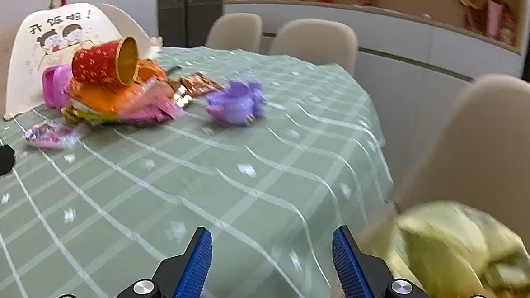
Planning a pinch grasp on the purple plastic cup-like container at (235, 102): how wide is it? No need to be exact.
About 8cm
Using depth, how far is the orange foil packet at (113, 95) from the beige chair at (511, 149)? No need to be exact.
About 68cm
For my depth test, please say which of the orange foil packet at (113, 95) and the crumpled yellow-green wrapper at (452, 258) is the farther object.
The orange foil packet
